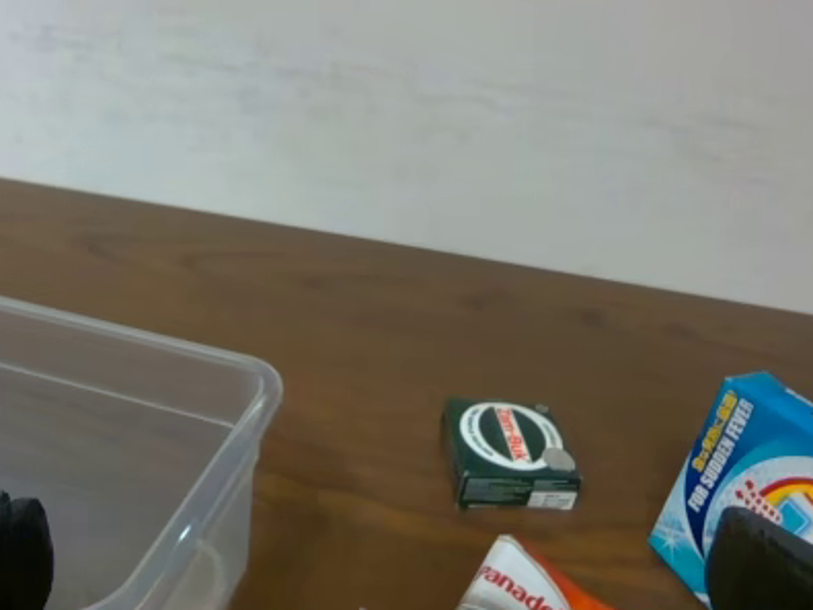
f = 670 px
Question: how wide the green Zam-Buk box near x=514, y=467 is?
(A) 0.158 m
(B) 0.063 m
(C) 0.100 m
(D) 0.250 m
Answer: B

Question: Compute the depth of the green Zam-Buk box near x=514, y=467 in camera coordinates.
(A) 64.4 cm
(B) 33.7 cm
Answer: B

